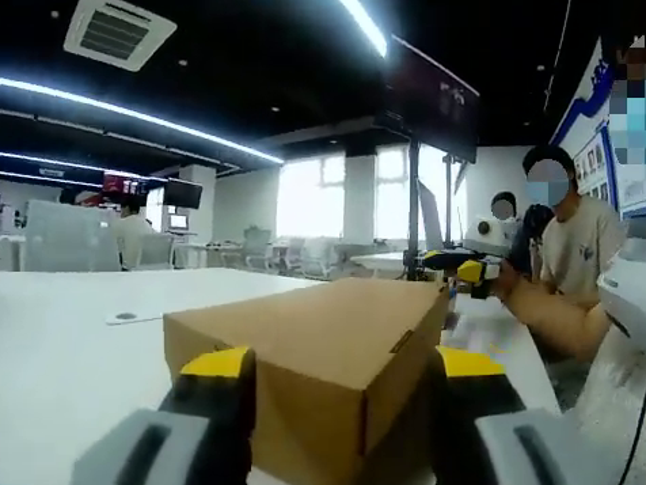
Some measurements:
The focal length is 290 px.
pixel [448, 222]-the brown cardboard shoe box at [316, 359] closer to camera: the brown cardboard shoe box at [316, 359]
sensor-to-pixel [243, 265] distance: 3.55m
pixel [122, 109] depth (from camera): 2.80m
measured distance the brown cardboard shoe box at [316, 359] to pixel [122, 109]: 4.18m
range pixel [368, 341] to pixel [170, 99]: 3.99m
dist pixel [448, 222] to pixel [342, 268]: 3.05m
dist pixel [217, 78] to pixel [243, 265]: 2.32m
